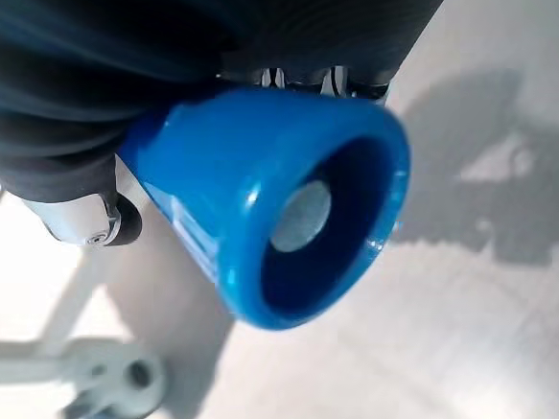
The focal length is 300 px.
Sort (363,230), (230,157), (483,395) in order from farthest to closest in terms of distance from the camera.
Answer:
(483,395), (363,230), (230,157)

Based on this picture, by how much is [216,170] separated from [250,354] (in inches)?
16.39

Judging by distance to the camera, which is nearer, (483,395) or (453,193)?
(483,395)

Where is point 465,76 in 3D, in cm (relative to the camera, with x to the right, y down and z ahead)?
(23.4, -16.8, 40.7)

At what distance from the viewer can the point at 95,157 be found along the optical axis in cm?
7.6

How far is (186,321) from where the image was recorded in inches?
19.49

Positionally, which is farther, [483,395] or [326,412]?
[326,412]

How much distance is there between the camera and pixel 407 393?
32.0 centimetres

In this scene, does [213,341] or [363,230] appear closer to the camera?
[363,230]

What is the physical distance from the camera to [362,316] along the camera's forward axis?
0.366 meters

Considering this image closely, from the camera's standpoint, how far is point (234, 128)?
0.064 metres

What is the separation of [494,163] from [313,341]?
296mm

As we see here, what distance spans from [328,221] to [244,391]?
402 mm

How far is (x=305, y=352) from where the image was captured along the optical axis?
382 millimetres

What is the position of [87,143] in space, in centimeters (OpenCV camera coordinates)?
(-4.4, -1.5, 6.8)

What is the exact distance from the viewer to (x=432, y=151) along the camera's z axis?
397 mm

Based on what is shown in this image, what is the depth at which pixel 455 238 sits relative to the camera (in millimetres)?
352

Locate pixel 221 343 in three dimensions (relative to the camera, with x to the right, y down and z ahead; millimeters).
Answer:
(-89, 203, 449)

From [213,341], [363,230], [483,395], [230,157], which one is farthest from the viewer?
[213,341]

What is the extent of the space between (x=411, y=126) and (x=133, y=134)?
41.1 centimetres

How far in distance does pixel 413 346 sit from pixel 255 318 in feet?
1.092

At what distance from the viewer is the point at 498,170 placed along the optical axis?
356mm

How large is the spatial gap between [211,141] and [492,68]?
1.499 feet
